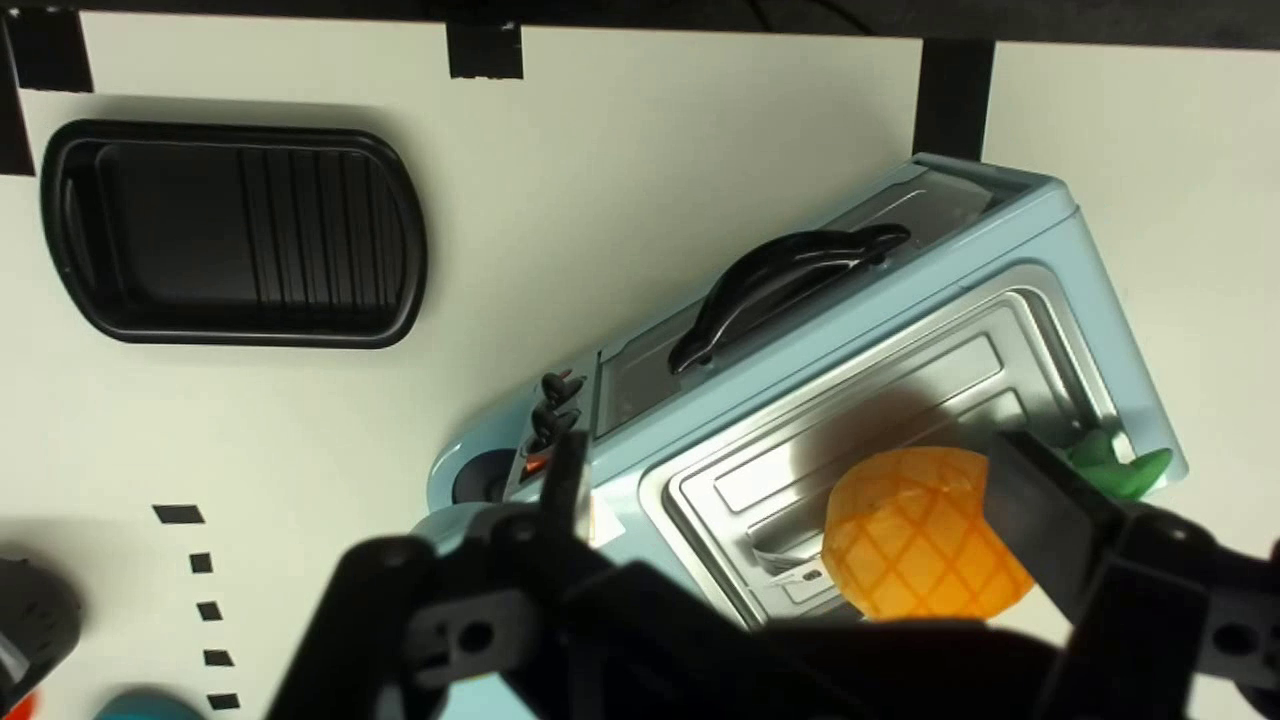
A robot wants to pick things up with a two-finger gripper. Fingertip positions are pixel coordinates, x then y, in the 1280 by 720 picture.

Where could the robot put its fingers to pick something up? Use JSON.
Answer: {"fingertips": [[256, 291], [262, 351]]}

